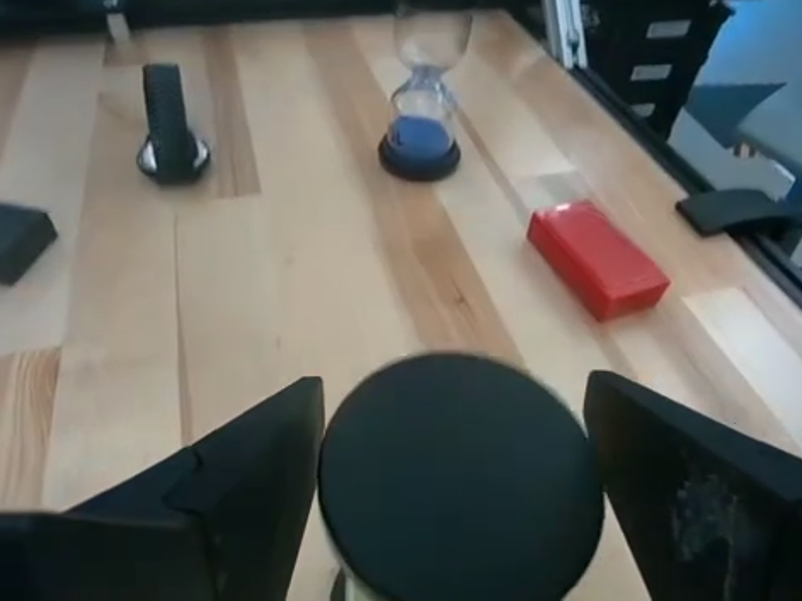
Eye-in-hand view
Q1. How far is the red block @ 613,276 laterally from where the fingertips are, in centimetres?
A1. Just about 7.8 cm to the right.

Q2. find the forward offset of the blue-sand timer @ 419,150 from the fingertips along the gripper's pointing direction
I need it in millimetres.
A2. Looks like 209 mm.

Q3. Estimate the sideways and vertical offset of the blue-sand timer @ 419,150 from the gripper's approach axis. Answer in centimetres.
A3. Go 0.6 cm to the left and 3.0 cm up.

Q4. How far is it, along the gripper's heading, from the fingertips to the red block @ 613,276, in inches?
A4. 5.2 in forward.

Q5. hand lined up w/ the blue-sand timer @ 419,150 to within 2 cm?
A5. No.

